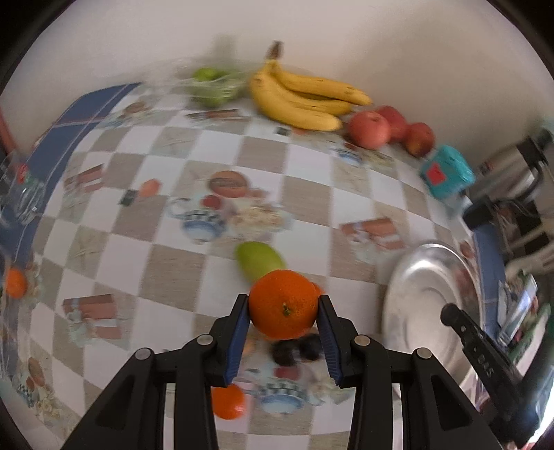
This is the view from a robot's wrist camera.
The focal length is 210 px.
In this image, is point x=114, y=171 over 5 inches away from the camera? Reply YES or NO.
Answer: YES
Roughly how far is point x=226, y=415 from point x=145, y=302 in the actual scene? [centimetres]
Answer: 13.5
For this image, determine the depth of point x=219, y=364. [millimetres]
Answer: 65
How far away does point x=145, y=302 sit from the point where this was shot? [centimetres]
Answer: 18.1
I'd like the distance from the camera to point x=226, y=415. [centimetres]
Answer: 13.3
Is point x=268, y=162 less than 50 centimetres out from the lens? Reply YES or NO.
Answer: YES
